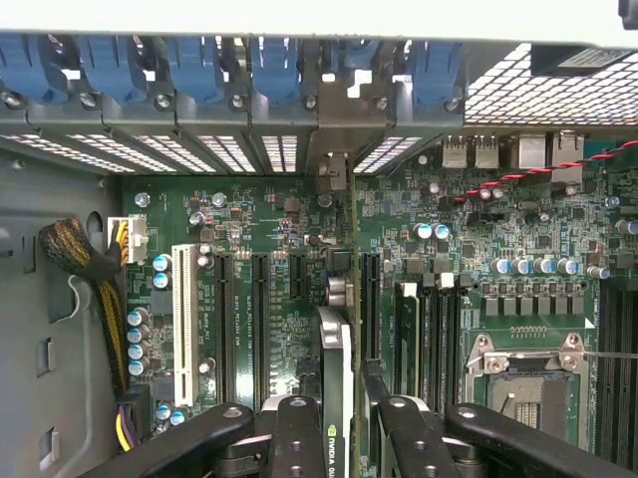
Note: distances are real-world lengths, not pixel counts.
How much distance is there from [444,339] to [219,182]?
15.5 cm

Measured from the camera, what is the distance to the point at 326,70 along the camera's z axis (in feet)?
0.355

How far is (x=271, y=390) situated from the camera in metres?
0.223

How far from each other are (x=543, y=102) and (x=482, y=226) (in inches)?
3.31

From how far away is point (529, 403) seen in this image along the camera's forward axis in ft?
0.757

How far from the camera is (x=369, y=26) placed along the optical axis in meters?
0.070

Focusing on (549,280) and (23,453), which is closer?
(23,453)

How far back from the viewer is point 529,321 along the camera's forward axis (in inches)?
9.05

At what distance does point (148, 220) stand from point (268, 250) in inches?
2.69

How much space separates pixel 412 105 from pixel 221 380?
17.8cm

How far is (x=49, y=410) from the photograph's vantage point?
16.1 centimetres

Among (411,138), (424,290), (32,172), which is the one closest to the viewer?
(411,138)

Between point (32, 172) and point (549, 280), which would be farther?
point (549, 280)

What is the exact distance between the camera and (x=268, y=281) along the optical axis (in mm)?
219

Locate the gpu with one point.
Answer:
[338,399]

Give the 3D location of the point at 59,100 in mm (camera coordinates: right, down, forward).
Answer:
(-69, -39, 104)

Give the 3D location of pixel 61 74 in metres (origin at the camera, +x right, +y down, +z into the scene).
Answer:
(-0.067, -0.044, 0.101)

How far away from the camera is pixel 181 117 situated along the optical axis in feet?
0.358

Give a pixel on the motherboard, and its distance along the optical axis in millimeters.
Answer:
[290, 250], 221 millimeters
